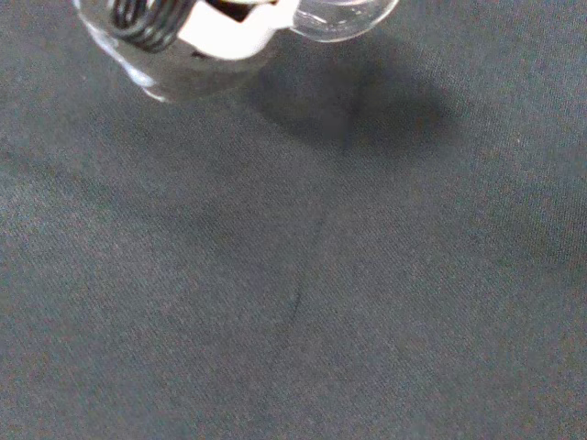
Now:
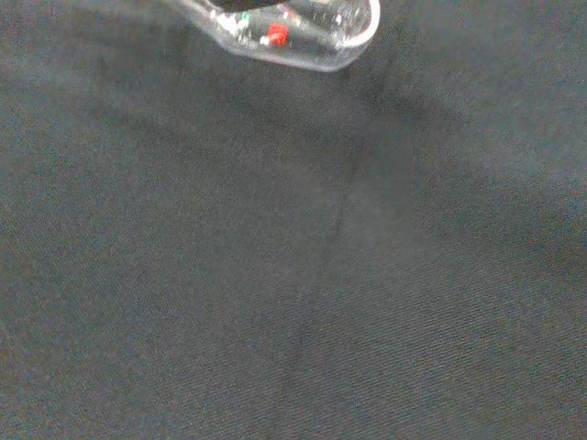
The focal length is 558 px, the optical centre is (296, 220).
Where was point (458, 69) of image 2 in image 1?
[446, 94]
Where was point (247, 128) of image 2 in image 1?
[184, 174]
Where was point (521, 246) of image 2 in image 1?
[525, 319]
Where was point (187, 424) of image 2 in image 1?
out of view
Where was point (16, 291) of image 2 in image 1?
out of view
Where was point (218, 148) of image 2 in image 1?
[147, 201]
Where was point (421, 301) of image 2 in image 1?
[401, 396]
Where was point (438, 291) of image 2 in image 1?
[423, 383]
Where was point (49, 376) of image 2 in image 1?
out of view
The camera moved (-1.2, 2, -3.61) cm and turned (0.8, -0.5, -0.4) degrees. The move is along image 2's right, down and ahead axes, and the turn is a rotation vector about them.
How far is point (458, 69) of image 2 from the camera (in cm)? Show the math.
Same point in image 1: (446, 94)
Lens distortion: small
With the camera's turn undone = (446, 94) rotated by (-0.8, 0.5, 0.4) degrees = (452, 103)
Parallax in y = 103 − 69 = 34 px
Pixels from centre = 103 − 220 = -117 px
Depth = (focal length × move down − pixels from centre × move ahead) / parallax = (558 × 2 − (-117) × (-3.61)) / 34 = (1116 − 422.37) / 34 = 693.63 / 34 = 20.4 cm
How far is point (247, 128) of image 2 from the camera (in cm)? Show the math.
Same point in image 1: (184, 174)
Lens distortion: small
With the camera's turn undone = (184, 174) rotated by (-0.8, 0.5, 0.4) degrees = (189, 181)
Parallax in x = 189 − 247 = -58 px
Pixels from centre = 189 − 296 = -107 px
Depth = (focal length × move right − pixels from centre × move ahead) / parallax = (558 × (-1.2) − (-107) × (-3.61)) / (-58) = (-669.6 − 386.27) / (-58) = -1055.87 / (-58) = 18.2 cm
